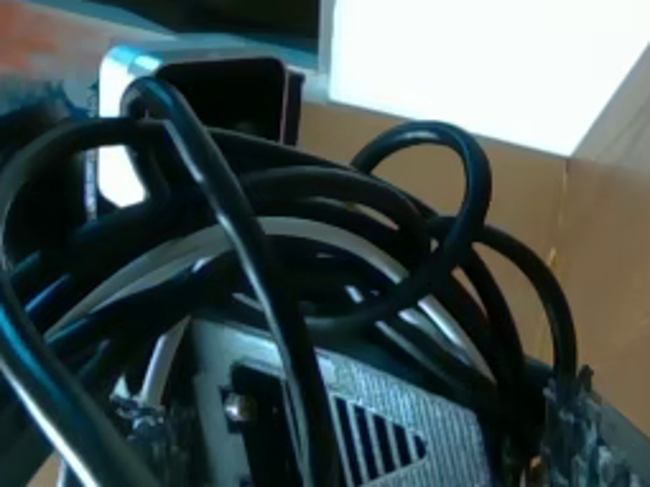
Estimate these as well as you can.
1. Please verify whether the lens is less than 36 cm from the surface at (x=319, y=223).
Yes
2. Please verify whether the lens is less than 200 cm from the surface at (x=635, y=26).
Yes
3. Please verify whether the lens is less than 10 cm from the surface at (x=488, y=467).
No
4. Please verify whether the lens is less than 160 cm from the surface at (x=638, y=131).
Yes
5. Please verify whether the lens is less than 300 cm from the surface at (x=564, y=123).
Yes
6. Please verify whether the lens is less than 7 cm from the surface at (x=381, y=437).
No
